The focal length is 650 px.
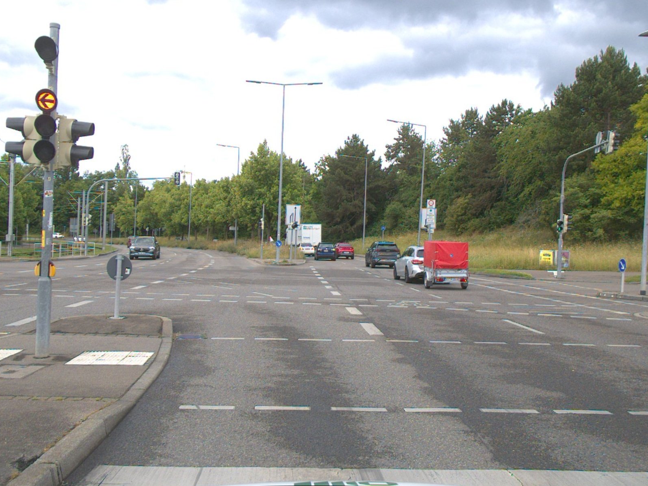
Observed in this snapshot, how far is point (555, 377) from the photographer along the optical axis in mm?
7689

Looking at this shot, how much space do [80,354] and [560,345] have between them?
691 cm

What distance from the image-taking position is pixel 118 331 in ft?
33.6

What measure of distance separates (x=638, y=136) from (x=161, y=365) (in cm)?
4910

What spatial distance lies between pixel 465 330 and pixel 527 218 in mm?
55782

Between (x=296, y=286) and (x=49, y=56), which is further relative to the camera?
(x=296, y=286)

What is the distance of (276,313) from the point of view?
1368cm

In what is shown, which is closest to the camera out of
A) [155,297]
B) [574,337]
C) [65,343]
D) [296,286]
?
[65,343]

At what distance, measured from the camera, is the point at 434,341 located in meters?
10.2

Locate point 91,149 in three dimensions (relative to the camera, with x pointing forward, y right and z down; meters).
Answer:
(7.87, -2.82, -1.08)

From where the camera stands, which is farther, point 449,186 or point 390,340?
point 449,186

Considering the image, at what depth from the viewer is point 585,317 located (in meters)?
14.1

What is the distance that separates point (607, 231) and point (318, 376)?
172 ft

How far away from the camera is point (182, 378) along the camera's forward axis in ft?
23.9

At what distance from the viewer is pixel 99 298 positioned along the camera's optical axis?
53.2 feet

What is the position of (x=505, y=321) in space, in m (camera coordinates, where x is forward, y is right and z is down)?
(12.98, 3.57, 1.48)

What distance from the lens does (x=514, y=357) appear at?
8.96m

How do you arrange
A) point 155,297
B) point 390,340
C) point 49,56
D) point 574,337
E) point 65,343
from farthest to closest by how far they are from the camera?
point 155,297 > point 574,337 > point 390,340 > point 65,343 > point 49,56

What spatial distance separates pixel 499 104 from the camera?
7143 cm

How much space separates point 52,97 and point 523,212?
61725 mm

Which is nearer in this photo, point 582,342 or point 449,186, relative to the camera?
point 582,342

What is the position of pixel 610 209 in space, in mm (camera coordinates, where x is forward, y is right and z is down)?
(48177, 20891, -2298)

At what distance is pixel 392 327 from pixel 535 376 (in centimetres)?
420
